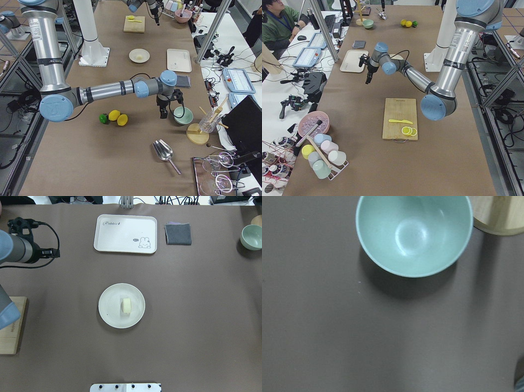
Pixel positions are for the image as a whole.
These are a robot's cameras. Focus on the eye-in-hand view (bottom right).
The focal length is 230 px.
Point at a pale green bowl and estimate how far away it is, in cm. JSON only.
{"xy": [414, 233], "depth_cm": 31.5}
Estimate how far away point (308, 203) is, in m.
0.318
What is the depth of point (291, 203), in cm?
31.8
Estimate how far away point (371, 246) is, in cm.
28.2
